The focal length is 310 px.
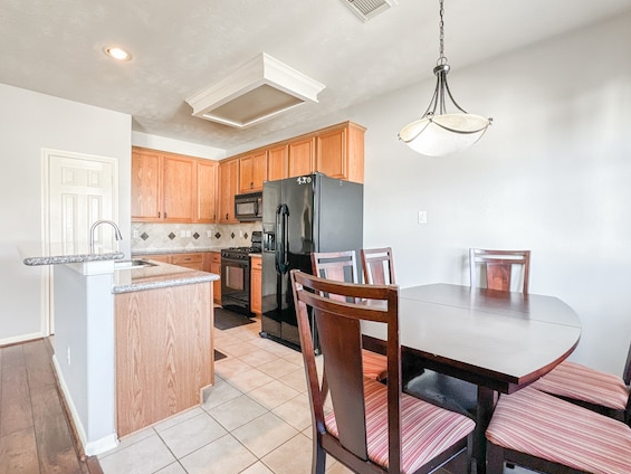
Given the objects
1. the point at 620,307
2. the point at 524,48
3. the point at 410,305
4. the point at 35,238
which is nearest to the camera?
the point at 410,305

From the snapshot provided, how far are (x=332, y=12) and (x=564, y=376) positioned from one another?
2.55 m

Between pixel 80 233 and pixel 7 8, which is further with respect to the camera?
pixel 80 233

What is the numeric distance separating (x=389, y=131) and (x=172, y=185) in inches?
134

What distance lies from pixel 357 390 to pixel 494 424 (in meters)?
0.61

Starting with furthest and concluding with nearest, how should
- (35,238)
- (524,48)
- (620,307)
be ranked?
(35,238), (524,48), (620,307)

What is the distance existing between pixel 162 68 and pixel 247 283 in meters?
2.56

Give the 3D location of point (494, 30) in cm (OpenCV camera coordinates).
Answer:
(133, -152, 225)

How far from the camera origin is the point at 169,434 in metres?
1.79

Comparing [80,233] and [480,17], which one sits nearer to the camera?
[480,17]

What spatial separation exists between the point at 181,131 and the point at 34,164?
1.78 m

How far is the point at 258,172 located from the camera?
457cm

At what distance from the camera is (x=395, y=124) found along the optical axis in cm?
325

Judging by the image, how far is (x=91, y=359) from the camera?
5.33 ft

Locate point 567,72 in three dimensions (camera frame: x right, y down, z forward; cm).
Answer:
(190, -123, 225)

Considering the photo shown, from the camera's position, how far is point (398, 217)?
10.6ft

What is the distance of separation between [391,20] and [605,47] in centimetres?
153

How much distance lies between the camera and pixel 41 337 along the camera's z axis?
11.4ft

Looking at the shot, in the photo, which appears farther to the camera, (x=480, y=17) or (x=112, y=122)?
(x=112, y=122)

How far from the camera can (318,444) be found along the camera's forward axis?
1145 millimetres

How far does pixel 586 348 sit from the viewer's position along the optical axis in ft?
7.04

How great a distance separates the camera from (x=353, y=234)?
3406 mm

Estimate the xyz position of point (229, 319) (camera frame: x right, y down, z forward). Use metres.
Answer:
(-1.15, 1.12, 4.19)
